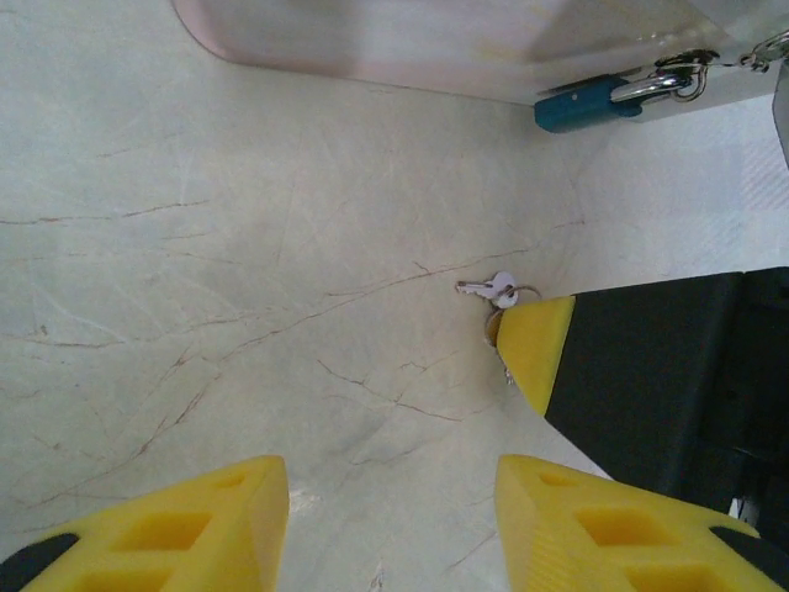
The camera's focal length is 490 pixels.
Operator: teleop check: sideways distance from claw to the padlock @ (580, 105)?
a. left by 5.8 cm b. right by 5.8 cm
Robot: b
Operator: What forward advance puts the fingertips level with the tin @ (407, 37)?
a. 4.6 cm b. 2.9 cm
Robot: a
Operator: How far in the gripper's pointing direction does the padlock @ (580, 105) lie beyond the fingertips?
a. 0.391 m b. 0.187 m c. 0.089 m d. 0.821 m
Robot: c
